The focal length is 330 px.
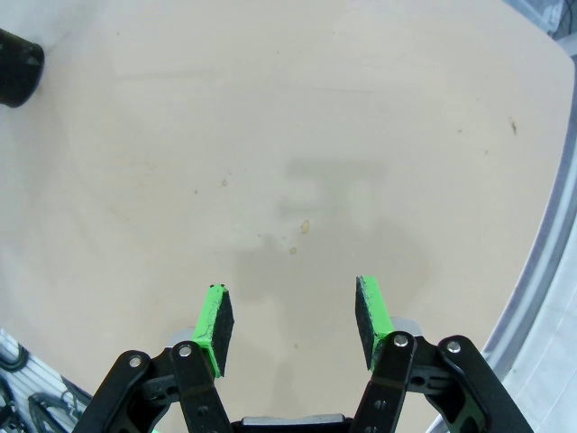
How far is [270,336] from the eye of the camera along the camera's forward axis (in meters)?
0.281

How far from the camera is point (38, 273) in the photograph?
0.928 feet

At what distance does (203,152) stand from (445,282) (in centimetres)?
24.3

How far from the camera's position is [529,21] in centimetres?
23.7

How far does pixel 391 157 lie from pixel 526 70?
186 mm

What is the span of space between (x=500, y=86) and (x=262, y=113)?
0.751 feet

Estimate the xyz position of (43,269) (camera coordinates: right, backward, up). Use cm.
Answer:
(-26.6, -28.2, -5.1)

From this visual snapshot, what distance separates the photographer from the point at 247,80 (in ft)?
0.846

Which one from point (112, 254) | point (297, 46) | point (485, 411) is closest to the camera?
point (485, 411)

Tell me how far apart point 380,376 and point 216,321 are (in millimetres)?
65

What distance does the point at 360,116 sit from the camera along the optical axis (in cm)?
25.9

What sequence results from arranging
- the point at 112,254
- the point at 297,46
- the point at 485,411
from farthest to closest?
the point at 112,254 > the point at 297,46 > the point at 485,411

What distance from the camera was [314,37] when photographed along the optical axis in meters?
0.252

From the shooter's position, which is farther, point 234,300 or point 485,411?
point 234,300

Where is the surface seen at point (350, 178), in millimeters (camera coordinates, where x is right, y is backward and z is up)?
(50, -264, 36)

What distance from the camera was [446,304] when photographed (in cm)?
27.4

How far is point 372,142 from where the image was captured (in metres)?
0.260

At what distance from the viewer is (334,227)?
0.269 meters

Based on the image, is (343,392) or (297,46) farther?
(343,392)

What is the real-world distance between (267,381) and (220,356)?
202 millimetres

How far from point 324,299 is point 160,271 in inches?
5.82

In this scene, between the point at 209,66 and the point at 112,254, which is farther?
the point at 112,254

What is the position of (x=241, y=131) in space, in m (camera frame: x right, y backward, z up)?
(-0.040, -0.263, 0.076)
